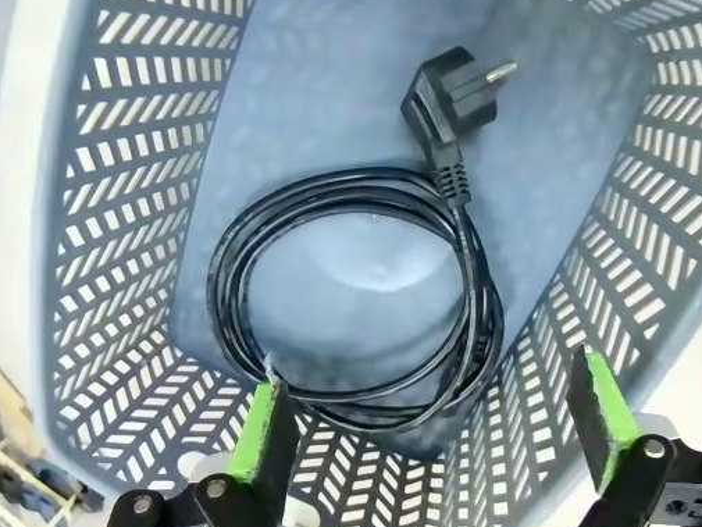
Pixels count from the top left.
**Question:** How far is the spot at [250, 34] from where the picture was taken? Measure in inches.
**Answer:** 9.6 inches

**Question:** How far is the spot at [39, 242] from where the picture was taken? Measure in inches.
**Answer:** 6.9 inches

**Question:** How far is the spot at [85, 301] from where the picture was taken? Measure in inches.
**Answer:** 8.7 inches

